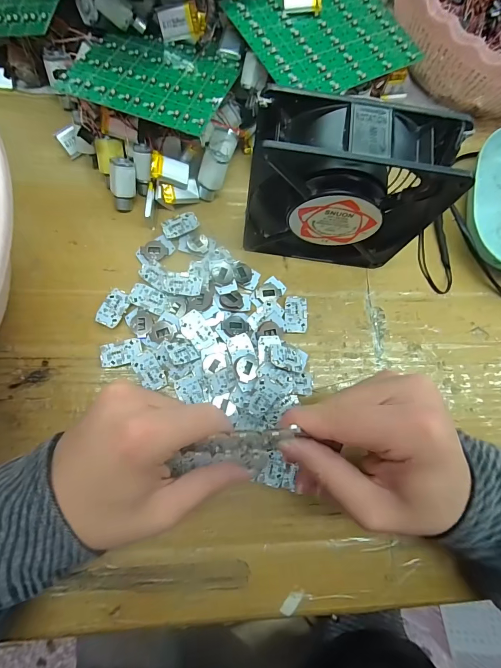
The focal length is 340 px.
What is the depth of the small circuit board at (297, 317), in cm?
27.2
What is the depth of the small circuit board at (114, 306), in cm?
25.8
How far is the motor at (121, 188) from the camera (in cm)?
26.9
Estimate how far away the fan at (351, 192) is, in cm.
22.9
